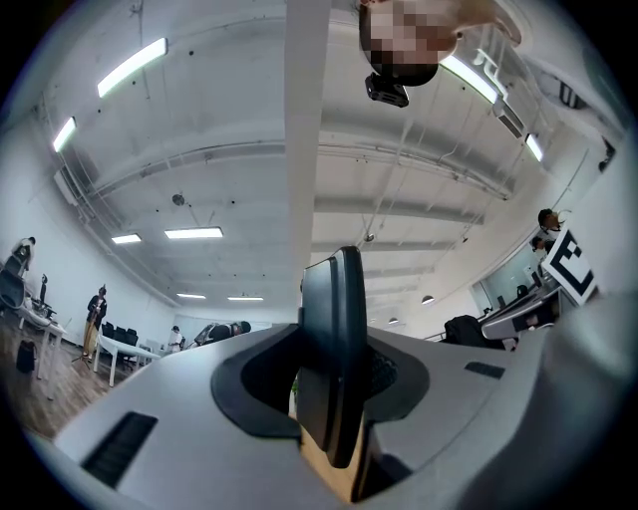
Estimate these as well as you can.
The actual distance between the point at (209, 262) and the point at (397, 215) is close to 5.56 m.
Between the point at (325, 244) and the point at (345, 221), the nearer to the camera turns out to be the point at (345, 221).
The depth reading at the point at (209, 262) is 4.32 m.
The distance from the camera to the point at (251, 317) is 5.73 m.
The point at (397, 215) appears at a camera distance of 3.15 m.
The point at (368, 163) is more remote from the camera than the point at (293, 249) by 0.67 m.
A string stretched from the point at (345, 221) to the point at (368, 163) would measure 1.48 m.
